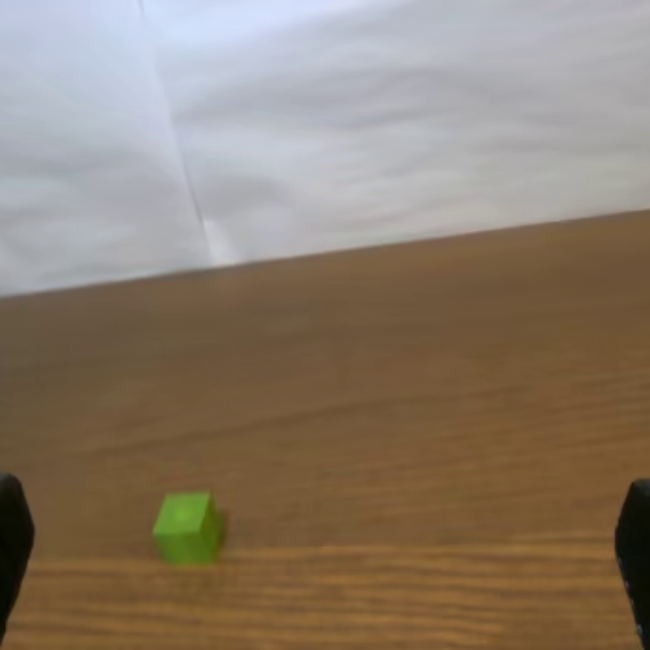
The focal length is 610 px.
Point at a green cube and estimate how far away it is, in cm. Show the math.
Pixel: (189, 529)
Endpoints: (188, 493), (188, 564)
Apparent size = 564 − 493 = 71 px
Physical size ≈ 3.7 cm
Distance = focal length × physical size ÷ apparent size = 610 × 3.7 ÷ 71 = 31.8 cm
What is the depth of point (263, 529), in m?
0.34
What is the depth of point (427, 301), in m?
0.52
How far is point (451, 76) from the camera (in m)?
0.55
